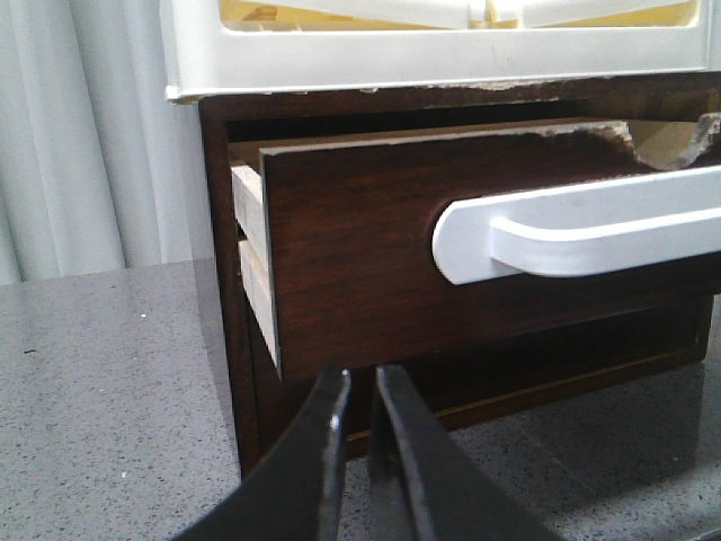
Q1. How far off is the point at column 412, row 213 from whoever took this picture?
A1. Maybe 0.181 metres.

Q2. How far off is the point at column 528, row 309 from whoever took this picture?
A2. Maybe 0.204 metres.

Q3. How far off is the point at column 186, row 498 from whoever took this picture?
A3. Maybe 0.306 metres.

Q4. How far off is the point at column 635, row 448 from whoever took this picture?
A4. Maybe 0.325 metres.

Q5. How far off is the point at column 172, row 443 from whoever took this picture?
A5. Maybe 0.357 metres.

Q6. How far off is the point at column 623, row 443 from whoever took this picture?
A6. Maybe 0.330 metres.

